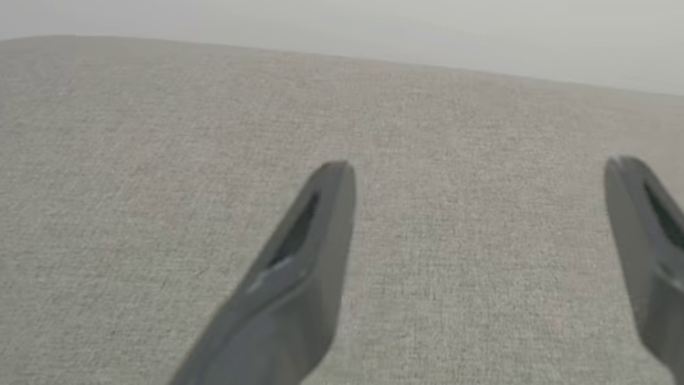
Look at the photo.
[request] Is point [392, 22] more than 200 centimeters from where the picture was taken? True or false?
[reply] false
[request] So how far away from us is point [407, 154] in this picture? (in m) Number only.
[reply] 0.367
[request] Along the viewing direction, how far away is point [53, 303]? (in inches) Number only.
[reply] 11.4
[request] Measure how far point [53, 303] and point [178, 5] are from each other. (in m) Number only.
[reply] 0.435
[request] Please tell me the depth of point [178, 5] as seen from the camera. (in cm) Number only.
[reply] 65.4
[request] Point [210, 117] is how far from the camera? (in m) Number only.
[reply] 0.405
